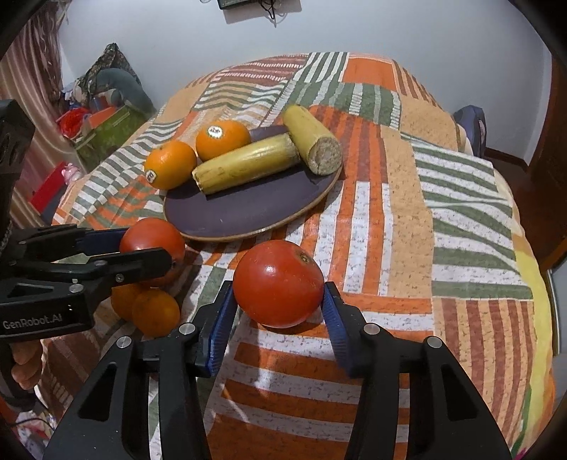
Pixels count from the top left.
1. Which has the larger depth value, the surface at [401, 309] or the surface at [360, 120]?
The surface at [360, 120].
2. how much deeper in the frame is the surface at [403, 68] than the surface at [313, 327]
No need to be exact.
Approximately 10 inches.
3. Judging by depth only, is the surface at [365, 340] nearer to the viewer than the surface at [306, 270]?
Yes.
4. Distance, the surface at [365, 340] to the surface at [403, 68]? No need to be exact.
Approximately 25 inches.
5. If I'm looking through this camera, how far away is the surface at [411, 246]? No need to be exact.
Approximately 5 inches.
